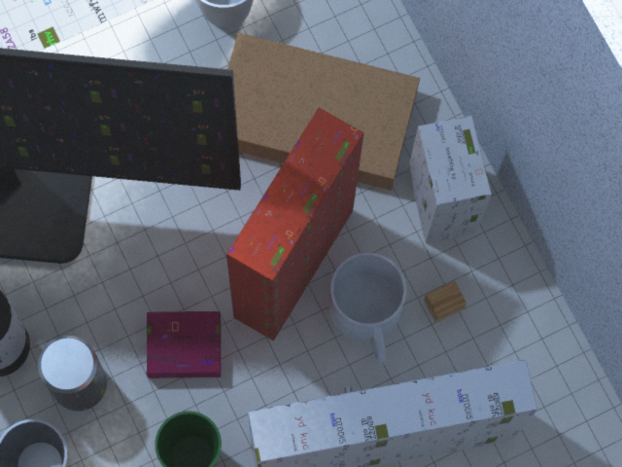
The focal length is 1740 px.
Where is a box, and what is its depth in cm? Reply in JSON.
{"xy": [184, 344], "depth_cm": 203.8}
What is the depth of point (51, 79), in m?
1.706
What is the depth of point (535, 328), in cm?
208.1
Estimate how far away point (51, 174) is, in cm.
211.2
